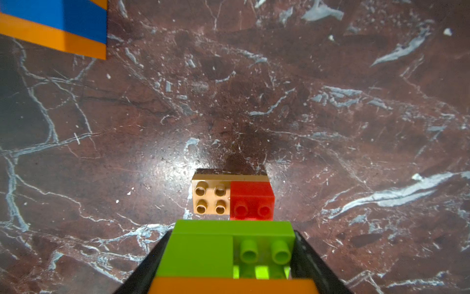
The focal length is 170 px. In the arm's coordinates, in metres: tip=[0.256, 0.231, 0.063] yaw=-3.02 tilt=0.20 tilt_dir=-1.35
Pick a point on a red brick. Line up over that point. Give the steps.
Red brick: at (251, 201)
Where the gripper would land: (232, 238)
Offset right in the picture ~ 0.013 m
Offset up in the picture ~ 0.007 m
Picture right, in the arm's axes = (cos(yaw), sin(yaw)) = (cos(-3.02), sin(-3.02)) = (-0.993, -0.121)
Picture up, in the arm's axes = (-sin(yaw), cos(yaw)) = (0.121, -0.993)
Move = offset right * picture right + offset up * picture up = 0.013 * (-0.993, -0.121) + 0.007 * (0.121, -0.993) = (-0.012, -0.009) m
Goal = tip + move = (0.256, 0.231) + (-0.012, -0.009) = (0.244, 0.222) m
Length of the move = sqrt((-0.012)**2 + (-0.009)**2) = 0.015 m
Lined up already (within 0.02 m)? 0.015 < 0.02, so yes
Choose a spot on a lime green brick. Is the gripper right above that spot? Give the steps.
Lime green brick: at (229, 249)
Where the gripper would land: (232, 238)
Offset right in the picture ~ -0.001 m
Offset up in the picture ~ 0.009 m (measured parallel to the ground, though from here the point appears below the landing spot)
Picture right, in the arm's axes = (cos(yaw), sin(yaw)) = (cos(-3.02), sin(-3.02)) = (-0.993, -0.121)
Picture up, in the arm's axes = (-sin(yaw), cos(yaw)) = (0.121, -0.993)
Move = offset right * picture right + offset up * picture up = -0.001 * (-0.993, -0.121) + 0.009 * (0.121, -0.993) = (0.002, -0.009) m
Goal = tip + move = (0.256, 0.231) + (0.002, -0.009) = (0.258, 0.222) m
Length of the move = sqrt(0.002**2 + (-0.009)**2) = 0.009 m
Lined up (within 0.02 m)? 0.009 < 0.02, so yes
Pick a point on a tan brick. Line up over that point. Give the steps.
Tan brick: at (210, 198)
Where the gripper would land: (232, 238)
Offset right in the picture ~ -0.020 m
Offset up in the picture ~ -0.004 m
Picture right, in the arm's axes = (cos(yaw), sin(yaw)) = (cos(-3.02), sin(-3.02)) = (-0.993, -0.121)
Picture up, in the arm's axes = (-sin(yaw), cos(yaw)) = (0.121, -0.993)
Move = offset right * picture right + offset up * picture up = -0.020 * (-0.993, -0.121) + (-0.004) * (0.121, -0.993) = (0.019, 0.006) m
Goal = tip + move = (0.256, 0.231) + (0.019, 0.006) = (0.275, 0.237) m
Length of the move = sqrt(0.019**2 + 0.006**2) = 0.01992 m
Lined up already (within 0.02 m)? 0.01992 < 0.02, so yes
